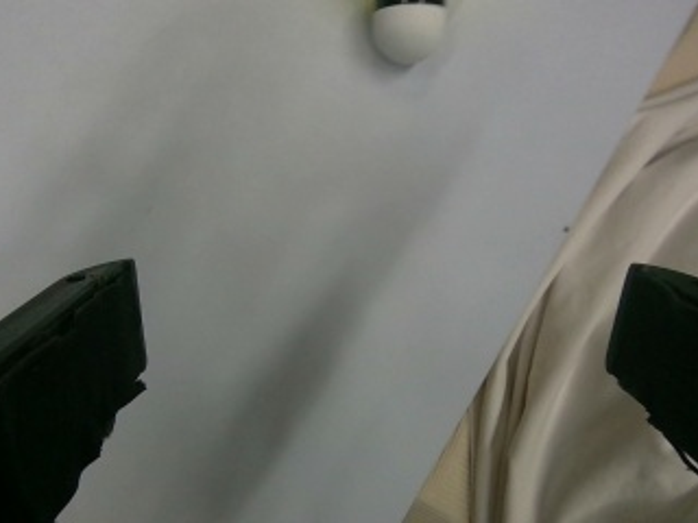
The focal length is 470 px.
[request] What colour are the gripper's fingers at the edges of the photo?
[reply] The gripper's fingers are black.
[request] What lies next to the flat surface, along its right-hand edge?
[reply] A loosely draped, creased piece of fabric lies next to the flat surface on the right.
[request] Need depth of the cork at 406,27 from the camera. (in centimetres)
[reply] 16.8
[request] distance from camera to the spot at 376,173? (in centimetres)
[reply] 18.9
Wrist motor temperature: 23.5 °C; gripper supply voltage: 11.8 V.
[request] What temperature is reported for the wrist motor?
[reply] The reported wrist motor temperature is 23.5 °C.
[request] Find the depth of the spot at 395,476. (in centimetres)
[reply] 18.9
[request] Is the spot at 302,280 or the spot at 594,205 the nearer one?
[reply] spot at 302,280
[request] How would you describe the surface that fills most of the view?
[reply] It is a plain, smooth, pale white or light grey surface with soft shadows across it.
